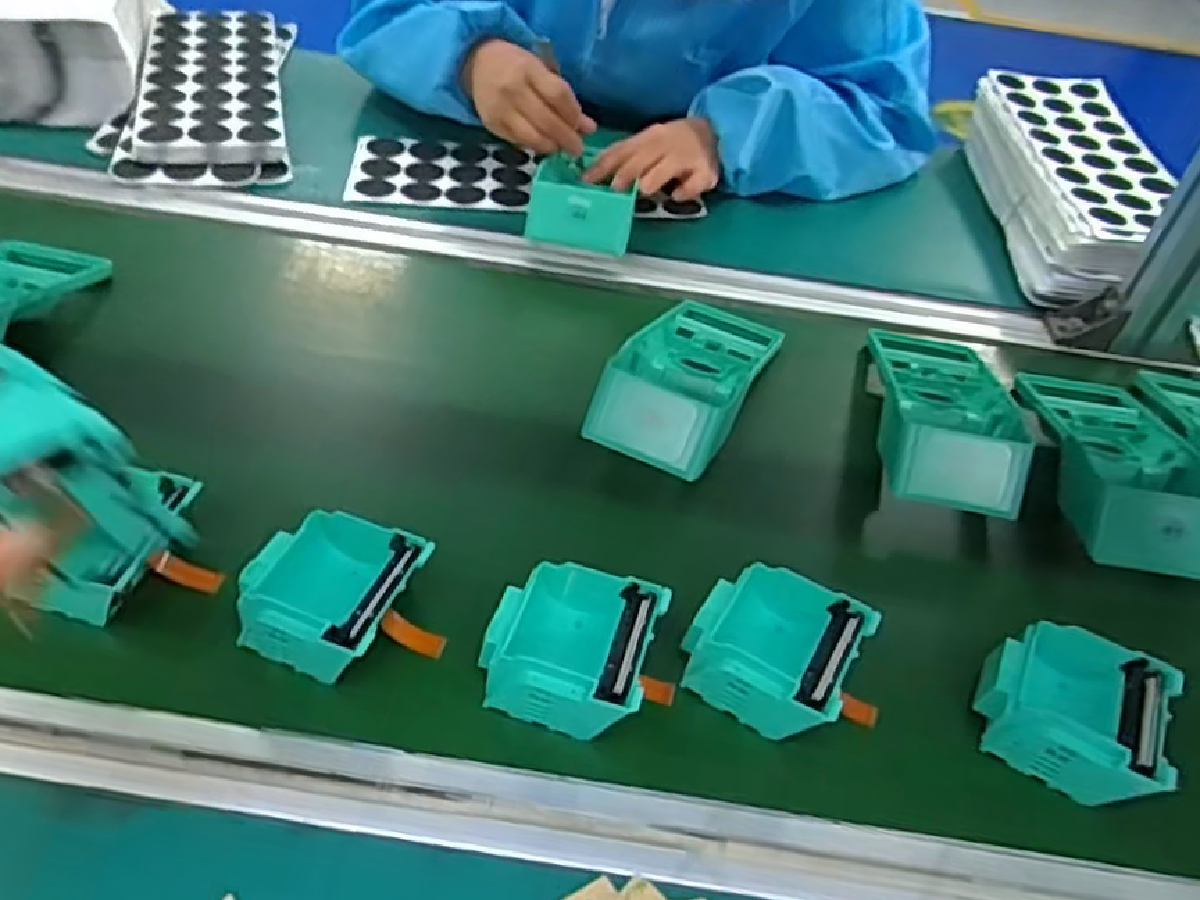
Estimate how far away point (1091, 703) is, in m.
0.426
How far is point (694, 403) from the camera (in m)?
0.572
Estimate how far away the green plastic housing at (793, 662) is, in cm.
45.8
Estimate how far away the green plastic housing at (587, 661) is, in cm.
44.5
